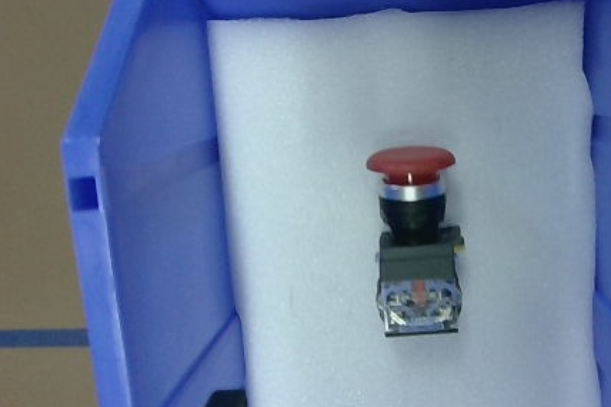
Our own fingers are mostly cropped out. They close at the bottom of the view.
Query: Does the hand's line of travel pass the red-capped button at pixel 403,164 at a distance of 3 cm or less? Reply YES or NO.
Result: NO.
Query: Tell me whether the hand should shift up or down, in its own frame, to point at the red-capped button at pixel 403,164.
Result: Up.
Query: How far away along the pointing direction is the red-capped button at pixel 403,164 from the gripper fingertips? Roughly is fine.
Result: ~12 cm.
